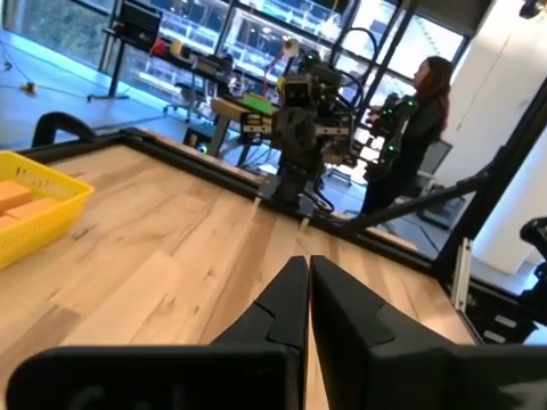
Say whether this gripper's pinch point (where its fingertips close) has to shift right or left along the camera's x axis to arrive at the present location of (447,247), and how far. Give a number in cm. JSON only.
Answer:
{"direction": "right", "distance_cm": 35.3}

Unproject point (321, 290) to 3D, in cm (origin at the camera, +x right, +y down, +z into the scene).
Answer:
(1.1, 2.0, 8.5)

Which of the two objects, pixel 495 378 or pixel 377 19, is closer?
pixel 495 378

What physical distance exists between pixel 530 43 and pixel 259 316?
16.877ft

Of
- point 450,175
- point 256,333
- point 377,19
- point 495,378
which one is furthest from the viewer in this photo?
point 450,175

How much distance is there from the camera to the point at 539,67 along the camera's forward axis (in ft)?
13.233

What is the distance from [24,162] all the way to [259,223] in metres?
0.373

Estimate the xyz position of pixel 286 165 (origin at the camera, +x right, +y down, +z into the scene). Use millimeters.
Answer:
(27, -81, 763)

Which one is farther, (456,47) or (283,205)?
(456,47)

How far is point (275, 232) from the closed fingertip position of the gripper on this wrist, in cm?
55.6

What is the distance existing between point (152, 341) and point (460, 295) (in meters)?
0.591

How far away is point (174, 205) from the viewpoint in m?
0.605

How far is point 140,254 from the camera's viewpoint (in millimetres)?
444

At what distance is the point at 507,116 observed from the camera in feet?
13.720

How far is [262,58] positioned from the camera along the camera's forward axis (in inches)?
166.00

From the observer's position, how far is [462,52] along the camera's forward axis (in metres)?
4.145

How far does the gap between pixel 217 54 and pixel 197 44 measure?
9.95 inches

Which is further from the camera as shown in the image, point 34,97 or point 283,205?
point 34,97

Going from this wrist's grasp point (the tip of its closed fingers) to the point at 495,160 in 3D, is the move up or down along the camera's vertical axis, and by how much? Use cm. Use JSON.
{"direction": "up", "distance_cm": 10.7}

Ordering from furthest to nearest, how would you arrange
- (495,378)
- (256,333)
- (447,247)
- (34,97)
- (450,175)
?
(450,175), (34,97), (447,247), (256,333), (495,378)

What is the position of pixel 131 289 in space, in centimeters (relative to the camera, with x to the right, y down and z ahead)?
(-14.7, 8.8, 38.0)

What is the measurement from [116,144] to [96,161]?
0.409ft

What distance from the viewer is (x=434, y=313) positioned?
622 millimetres

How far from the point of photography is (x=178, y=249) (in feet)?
1.594

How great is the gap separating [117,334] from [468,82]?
15.588ft

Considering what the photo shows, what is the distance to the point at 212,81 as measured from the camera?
4299mm

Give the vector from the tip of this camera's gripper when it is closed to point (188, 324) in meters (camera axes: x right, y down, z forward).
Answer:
(-0.095, 0.099, 0.258)
